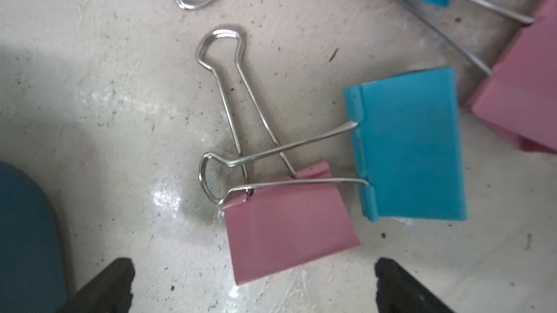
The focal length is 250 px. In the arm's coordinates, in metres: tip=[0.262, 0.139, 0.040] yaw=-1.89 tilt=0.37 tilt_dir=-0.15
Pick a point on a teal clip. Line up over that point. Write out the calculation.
Teal clip: at (409, 146)
Going straight down, the gripper lands at: (256, 264)
Error right in the image: about 0.054 m
Error up in the image: about 0.046 m
Image right, in the arm's axes = (cos(yaw), sin(yaw)) = (cos(-1.89), sin(-1.89)) = (-0.314, -0.949)
Image up, in the arm's axes = (-sin(yaw), cos(yaw)) = (0.949, -0.314)
Move = error right * image right + error up * image up = 0.054 * (-0.314, -0.949) + 0.046 * (0.949, -0.314) = (0.027, -0.066) m
Goal = tip + move = (0.262, 0.139) + (0.027, -0.066) = (0.289, 0.073) m
Distance to move = sqrt(0.027^2 + (-0.066)^2) = 0.071 m
Lined up before moving (within 0.02 m)? 0.071 >= 0.02, so no
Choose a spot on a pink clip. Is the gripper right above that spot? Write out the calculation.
Pink clip: at (287, 232)
Going straight down, the gripper lands at: (256, 264)
Error right in the image: about 0.012 m
Error up in the image: about 0.011 m
Image right, in the arm's axes = (cos(yaw), sin(yaw)) = (cos(-1.89), sin(-1.89)) = (-0.314, -0.949)
Image up, in the arm's axes = (-sin(yaw), cos(yaw)) = (0.949, -0.314)
Move = error right * image right + error up * image up = 0.012 * (-0.314, -0.949) + 0.011 * (0.949, -0.314) = (0.007, -0.015) m
Goal = tip + move = (0.262, 0.139) + (0.007, -0.015) = (0.269, 0.124) m
Distance to move = sqrt(0.007^2 + (-0.015)^2) = 0.017 m
Lined up (within 0.02 m)? 0.017 < 0.02, so yes
